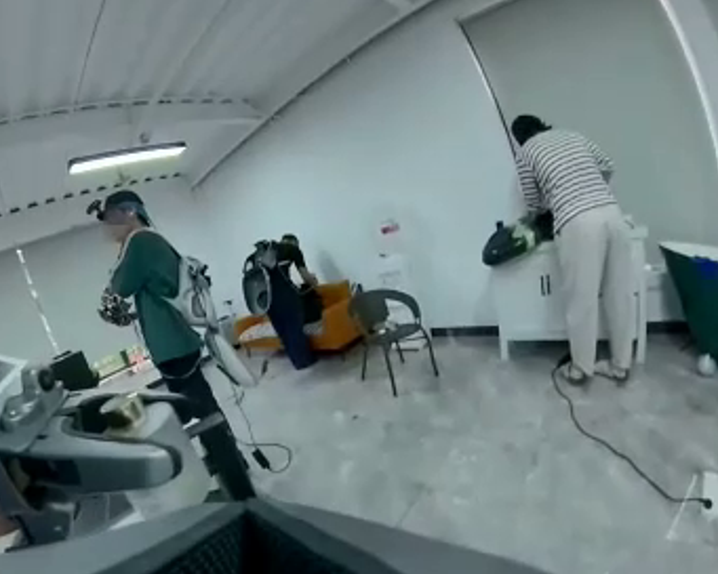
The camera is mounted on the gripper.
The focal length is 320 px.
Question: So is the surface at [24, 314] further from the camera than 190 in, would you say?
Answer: no

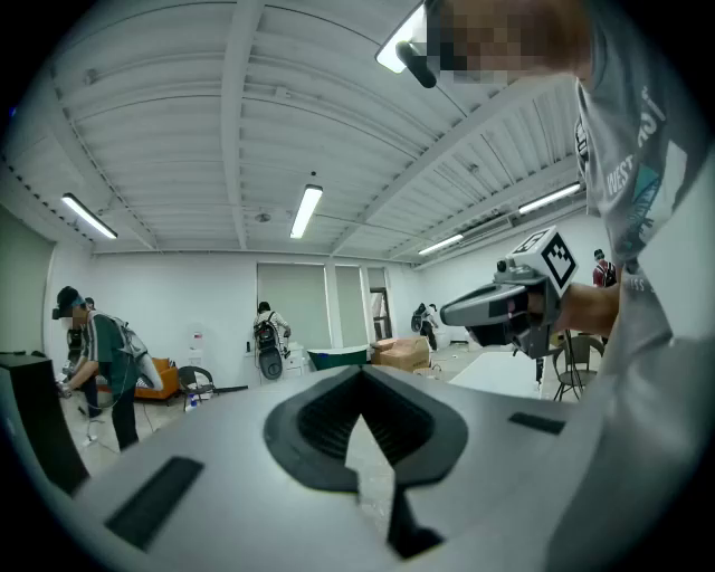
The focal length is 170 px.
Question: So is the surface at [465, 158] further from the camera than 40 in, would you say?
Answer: yes

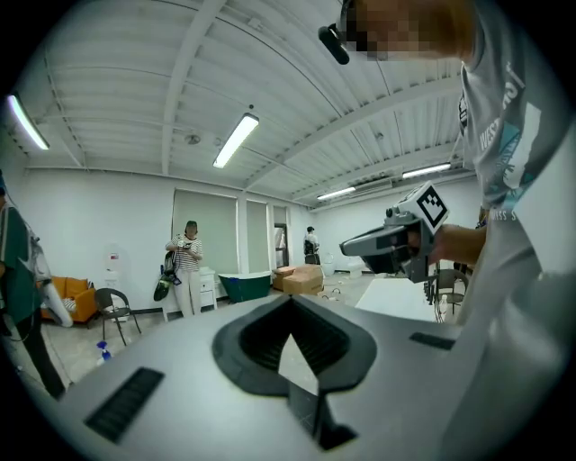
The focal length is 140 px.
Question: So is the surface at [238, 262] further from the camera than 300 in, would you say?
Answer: no

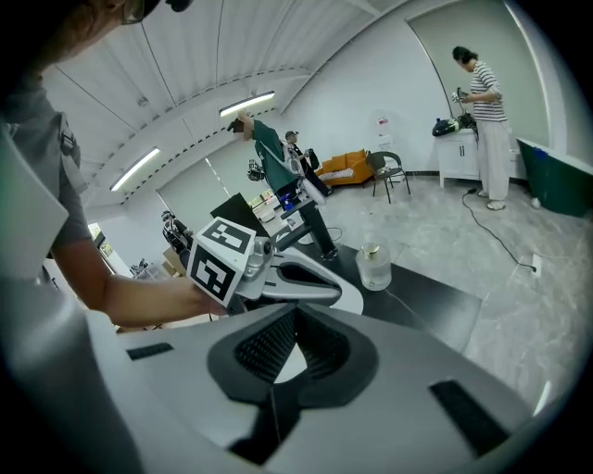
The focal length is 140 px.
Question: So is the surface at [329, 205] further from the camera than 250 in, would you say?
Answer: no

